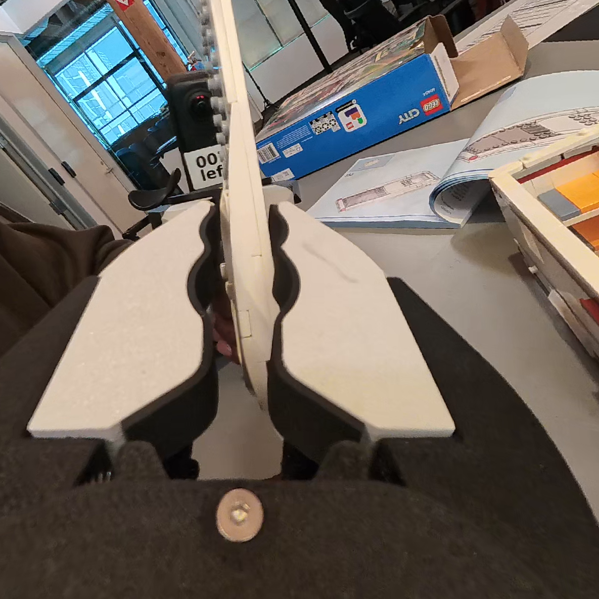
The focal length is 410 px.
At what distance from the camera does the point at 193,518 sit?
53 millimetres

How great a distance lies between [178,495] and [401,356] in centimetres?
4.5

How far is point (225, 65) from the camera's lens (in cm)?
11.3

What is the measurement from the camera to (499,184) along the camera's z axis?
207mm

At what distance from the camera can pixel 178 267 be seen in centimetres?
9.4

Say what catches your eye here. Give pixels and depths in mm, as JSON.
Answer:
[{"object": "grey table", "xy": [473, 274], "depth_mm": 273}]

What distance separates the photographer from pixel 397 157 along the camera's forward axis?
44.4 centimetres

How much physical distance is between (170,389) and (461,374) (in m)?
0.051

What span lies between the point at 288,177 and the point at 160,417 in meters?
0.553

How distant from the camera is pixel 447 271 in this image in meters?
0.287

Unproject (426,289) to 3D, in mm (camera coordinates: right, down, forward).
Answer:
(81, -10, 284)

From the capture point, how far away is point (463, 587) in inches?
2.06

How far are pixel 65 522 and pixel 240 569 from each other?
0.022 m

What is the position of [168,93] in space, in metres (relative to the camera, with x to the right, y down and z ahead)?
(-0.088, -0.139, 0.245)

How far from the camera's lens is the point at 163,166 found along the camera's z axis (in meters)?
3.806
